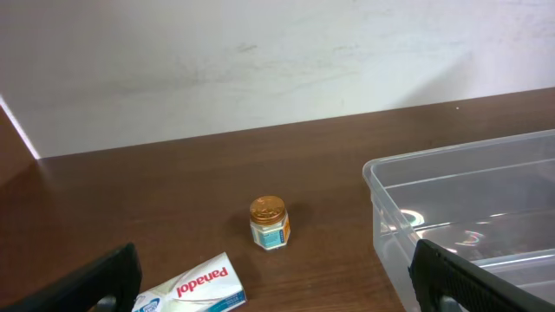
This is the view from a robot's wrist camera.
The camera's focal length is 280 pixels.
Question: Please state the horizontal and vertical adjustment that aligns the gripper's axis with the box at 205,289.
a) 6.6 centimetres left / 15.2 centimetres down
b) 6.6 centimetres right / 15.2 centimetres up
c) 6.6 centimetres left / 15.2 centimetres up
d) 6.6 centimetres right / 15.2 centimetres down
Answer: a

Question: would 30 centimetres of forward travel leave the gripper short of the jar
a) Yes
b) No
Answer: b

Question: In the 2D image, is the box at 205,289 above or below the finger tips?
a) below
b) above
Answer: a

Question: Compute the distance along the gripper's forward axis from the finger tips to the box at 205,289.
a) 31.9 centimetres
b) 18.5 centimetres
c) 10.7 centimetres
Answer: c

